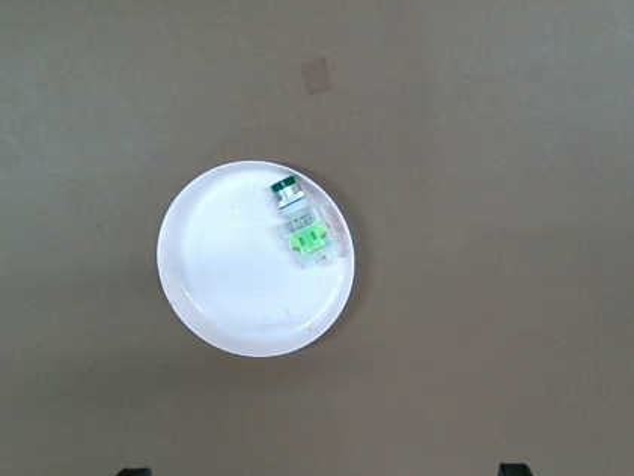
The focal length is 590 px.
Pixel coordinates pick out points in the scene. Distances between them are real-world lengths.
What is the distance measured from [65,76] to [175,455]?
38.7 cm

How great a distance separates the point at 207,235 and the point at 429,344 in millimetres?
237

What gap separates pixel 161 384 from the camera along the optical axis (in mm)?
597

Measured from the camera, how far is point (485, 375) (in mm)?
550

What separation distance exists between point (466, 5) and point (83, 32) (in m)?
0.347

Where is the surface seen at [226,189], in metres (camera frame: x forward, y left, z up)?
(0.555, 0.083, 0.045)

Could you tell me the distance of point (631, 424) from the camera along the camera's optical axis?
538 mm

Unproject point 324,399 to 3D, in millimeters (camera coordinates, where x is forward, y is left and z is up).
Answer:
(576, -8, -161)

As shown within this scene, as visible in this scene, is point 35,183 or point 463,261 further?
point 35,183

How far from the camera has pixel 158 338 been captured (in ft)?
1.935

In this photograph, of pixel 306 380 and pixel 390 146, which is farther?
pixel 306 380

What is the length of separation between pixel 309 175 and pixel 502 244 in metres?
0.190

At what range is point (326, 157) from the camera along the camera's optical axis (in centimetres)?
54.1

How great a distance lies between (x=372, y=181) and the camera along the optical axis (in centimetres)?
53.8

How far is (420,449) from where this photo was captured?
57.0cm

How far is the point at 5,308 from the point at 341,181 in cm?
36.2

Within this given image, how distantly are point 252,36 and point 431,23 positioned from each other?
0.160 m

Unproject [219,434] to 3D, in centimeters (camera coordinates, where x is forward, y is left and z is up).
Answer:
(59.7, 9.9, -20.1)

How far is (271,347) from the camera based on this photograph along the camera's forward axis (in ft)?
1.849

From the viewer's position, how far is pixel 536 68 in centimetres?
50.5

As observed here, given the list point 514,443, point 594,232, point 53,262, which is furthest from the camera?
point 53,262

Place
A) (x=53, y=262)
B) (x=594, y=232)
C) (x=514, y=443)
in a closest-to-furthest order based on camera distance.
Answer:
1. (x=594, y=232)
2. (x=514, y=443)
3. (x=53, y=262)

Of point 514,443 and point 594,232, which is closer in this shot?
point 594,232
